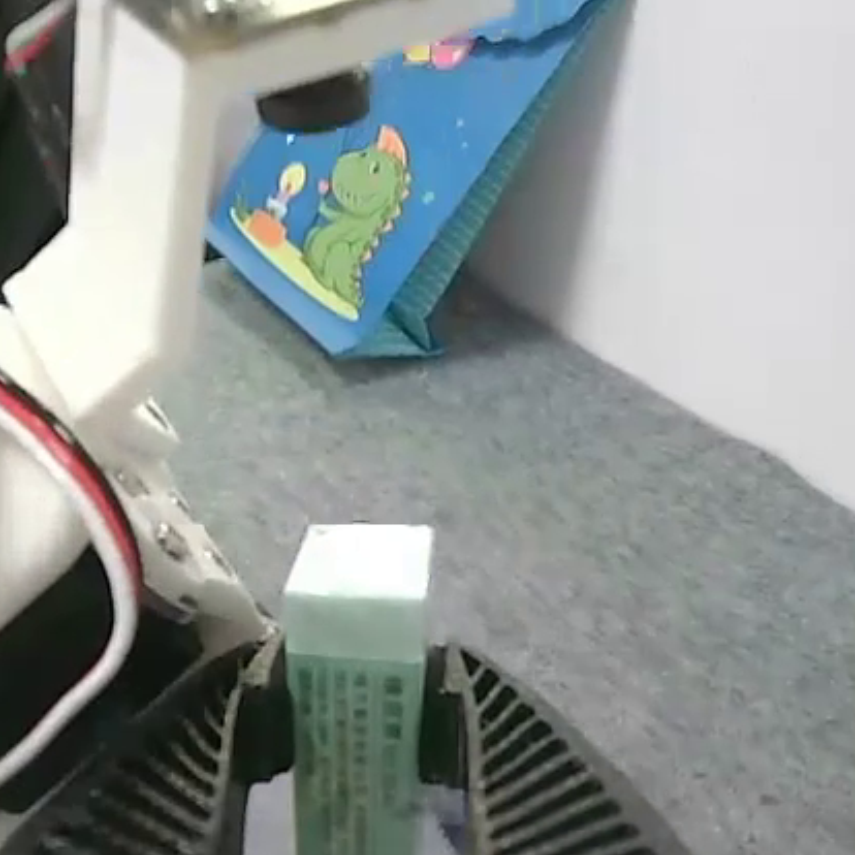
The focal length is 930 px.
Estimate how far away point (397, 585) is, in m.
0.110
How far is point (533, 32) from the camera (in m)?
0.521
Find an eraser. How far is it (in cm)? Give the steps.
Pixel: (356, 781)
Opposite edges: (295, 736), (417, 741)
Apparent span = sqrt((417 - 295)^2 + (741 - 736)^2) = 122 px
Actual span ≈ 1.6 cm
Distance from the camera = focal length * actual span / apparent span = 930 * 1.6 / 122 = 12.2 cm
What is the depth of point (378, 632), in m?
0.112
